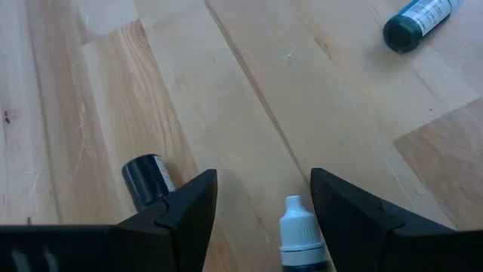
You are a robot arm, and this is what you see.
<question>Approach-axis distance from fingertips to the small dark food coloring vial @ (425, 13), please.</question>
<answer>2.8 cm</answer>
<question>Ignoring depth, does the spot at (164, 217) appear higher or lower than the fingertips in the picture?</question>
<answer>lower</answer>
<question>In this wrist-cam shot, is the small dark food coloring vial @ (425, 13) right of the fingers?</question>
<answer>yes</answer>
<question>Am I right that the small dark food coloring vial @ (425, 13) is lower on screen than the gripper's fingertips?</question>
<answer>no</answer>
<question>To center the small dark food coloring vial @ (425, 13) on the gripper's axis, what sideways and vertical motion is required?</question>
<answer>7.3 cm right, 7.1 cm up</answer>
